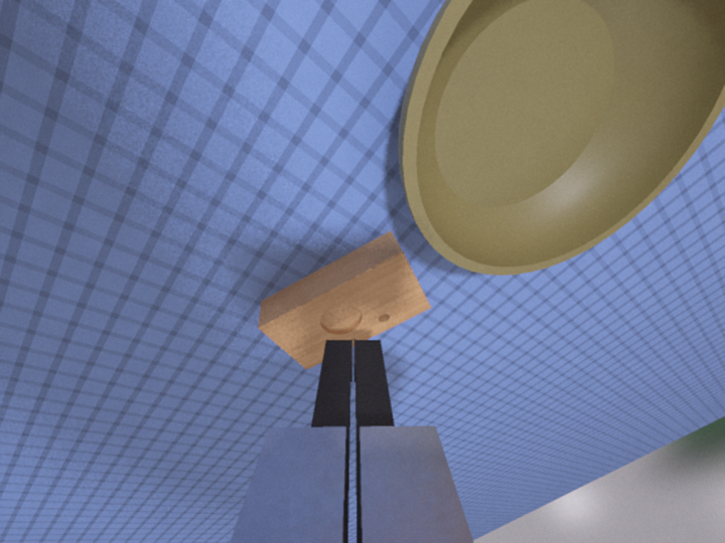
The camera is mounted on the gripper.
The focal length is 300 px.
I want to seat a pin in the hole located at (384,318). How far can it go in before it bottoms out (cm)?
0.5
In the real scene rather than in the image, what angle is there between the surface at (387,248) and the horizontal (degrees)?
90
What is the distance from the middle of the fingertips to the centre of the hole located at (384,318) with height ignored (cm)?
2.3
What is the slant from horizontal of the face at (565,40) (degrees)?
0
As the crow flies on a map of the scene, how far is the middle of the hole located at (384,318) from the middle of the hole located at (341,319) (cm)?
2.4
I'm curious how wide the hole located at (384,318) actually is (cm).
0.6
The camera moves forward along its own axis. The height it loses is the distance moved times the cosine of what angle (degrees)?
37
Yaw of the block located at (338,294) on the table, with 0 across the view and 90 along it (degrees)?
27
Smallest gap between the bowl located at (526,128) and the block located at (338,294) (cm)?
1.5
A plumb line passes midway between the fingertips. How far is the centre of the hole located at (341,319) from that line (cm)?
0.6
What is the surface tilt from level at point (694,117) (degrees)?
84
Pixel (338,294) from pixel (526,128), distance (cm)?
11.6
